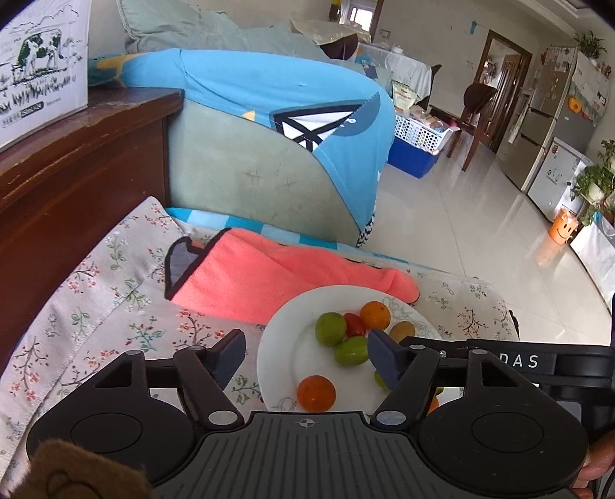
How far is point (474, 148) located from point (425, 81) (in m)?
0.69

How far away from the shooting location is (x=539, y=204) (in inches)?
80.67

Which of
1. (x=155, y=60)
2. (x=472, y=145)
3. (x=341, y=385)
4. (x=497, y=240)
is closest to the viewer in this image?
(x=341, y=385)

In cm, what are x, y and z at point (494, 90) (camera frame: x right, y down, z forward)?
(150.9, -141.8, 163.7)

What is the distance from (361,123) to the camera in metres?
0.31

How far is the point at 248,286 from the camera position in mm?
289

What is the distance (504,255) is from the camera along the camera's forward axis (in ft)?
4.05

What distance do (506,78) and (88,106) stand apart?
17.948 ft

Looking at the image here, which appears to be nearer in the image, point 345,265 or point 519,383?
point 519,383

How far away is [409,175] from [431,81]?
110.7cm

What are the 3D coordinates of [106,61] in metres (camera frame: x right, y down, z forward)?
(-0.349, -0.352, 0.305)

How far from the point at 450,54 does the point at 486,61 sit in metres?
0.68

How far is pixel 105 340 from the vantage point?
0.23 m

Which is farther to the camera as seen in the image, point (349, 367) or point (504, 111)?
point (504, 111)

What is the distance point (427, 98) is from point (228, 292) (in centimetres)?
253.5

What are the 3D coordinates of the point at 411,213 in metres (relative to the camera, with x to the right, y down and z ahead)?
(0.486, -0.244, 1.273)

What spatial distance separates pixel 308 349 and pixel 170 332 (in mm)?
136

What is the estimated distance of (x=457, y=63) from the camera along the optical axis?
10.250ft

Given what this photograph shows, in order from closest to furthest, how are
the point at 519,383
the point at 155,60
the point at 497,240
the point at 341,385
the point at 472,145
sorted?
1. the point at 519,383
2. the point at 341,385
3. the point at 155,60
4. the point at 497,240
5. the point at 472,145

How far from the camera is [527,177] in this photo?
2214 millimetres

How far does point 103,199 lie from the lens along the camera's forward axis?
0.26 m

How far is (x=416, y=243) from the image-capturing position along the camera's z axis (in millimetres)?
1090

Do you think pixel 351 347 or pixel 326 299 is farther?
pixel 326 299
